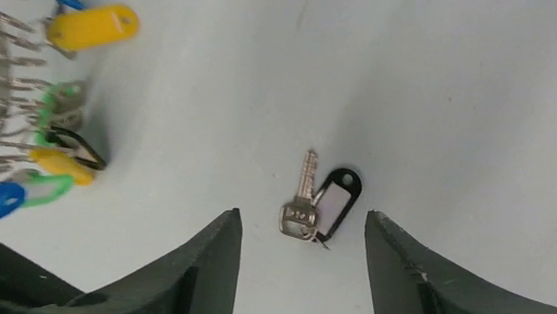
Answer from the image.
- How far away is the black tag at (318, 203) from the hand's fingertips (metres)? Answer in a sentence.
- Distance from the claw tips to the black tag at (318, 203) is estimated at 0.118 m.
